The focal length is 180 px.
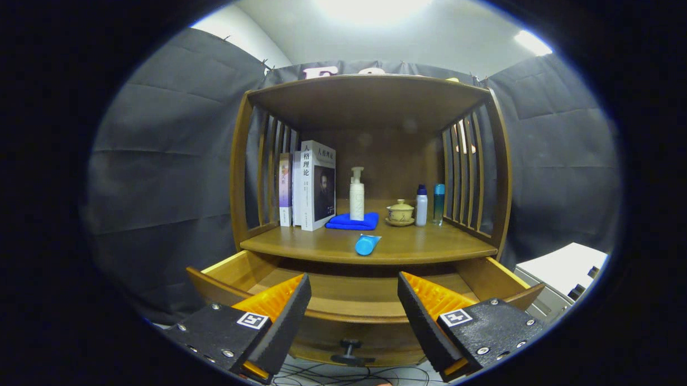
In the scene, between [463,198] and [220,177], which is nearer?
[463,198]

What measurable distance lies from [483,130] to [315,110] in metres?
1.263

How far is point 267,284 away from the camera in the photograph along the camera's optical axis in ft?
1.107

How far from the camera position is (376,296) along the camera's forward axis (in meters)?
0.307

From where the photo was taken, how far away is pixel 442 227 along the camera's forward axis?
0.476 metres

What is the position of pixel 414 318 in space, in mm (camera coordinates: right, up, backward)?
(43, -88, -80)

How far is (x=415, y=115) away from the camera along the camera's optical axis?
0.466 m

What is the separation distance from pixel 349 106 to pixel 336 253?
415 millimetres

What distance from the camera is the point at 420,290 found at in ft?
0.334

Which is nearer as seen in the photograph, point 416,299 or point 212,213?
point 416,299

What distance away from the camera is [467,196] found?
433 millimetres

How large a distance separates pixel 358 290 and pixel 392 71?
181.5 cm

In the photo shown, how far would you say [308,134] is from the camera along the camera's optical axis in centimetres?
68.3

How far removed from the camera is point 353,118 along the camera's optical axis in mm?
536

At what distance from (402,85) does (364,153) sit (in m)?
0.363

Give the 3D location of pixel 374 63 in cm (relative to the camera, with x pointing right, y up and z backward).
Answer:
(27.3, 141.8, -128.7)

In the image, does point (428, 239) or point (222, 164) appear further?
point (222, 164)
